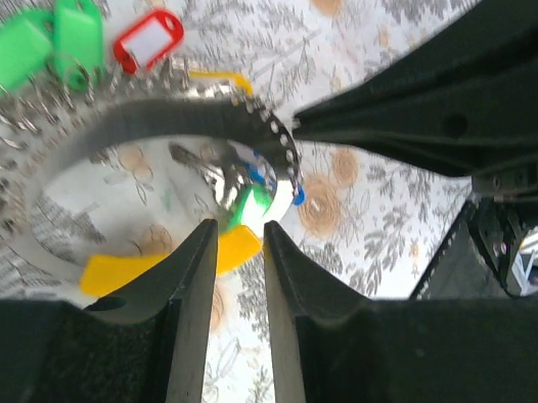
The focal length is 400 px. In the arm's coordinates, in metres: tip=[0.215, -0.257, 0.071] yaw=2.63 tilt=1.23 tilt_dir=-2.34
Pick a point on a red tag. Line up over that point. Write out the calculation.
Red tag: at (148, 39)
Spot straight below the gripper: (168, 240)
Offset right in the image ~ -0.020 m
Offset up in the image ~ 0.102 m
Image right, in the arm's axes = (cos(yaw), sin(yaw)) = (cos(2.63), sin(2.63)) = (-0.872, 0.490)
Image up, in the arm's axes = (-sin(yaw), cos(yaw)) = (-0.490, -0.872)
Move = offset right * image right + offset up * image up = -0.020 * (-0.872, 0.490) + 0.102 * (-0.490, -0.872) = (-0.033, -0.099) m
Goal = tip + move = (0.215, -0.257) + (-0.033, -0.099) = (0.182, -0.356) m
Distance to move = sqrt((-0.033)**2 + (-0.099)**2) = 0.104 m
Lined up before moving (within 0.02 m)? 0.104 >= 0.02, so no
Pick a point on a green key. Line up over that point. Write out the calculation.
Green key: at (14, 51)
Spot straight below the gripper: (168, 240)
Offset right in the image ~ -0.077 m
Offset up in the image ~ 0.072 m
Image right, in the arm's axes = (cos(yaw), sin(yaw)) = (cos(2.63), sin(2.63)) = (-0.872, 0.490)
Image up, in the arm's axes = (-sin(yaw), cos(yaw)) = (-0.490, -0.872)
Move = offset right * image right + offset up * image up = -0.077 * (-0.872, 0.490) + 0.072 * (-0.490, -0.872) = (0.032, -0.101) m
Goal = tip + move = (0.215, -0.257) + (0.032, -0.101) = (0.247, -0.358) m
Distance to move = sqrt(0.032**2 + (-0.101)**2) = 0.106 m
Lined up before moving (within 0.02 m)? 0.106 >= 0.02, so no
